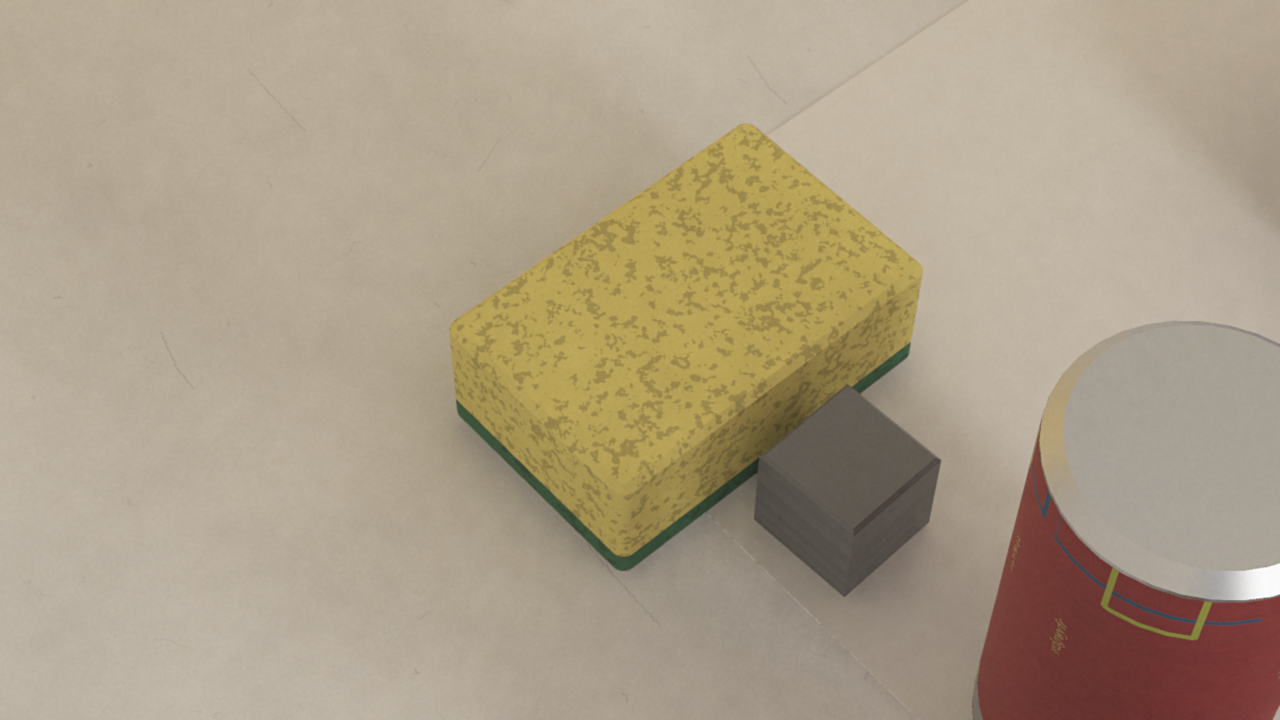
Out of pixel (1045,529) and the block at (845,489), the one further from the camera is the block at (845,489).
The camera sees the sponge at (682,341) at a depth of 593 mm.
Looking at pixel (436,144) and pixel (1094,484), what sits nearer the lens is pixel (1094,484).
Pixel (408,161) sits 676 mm from the camera.
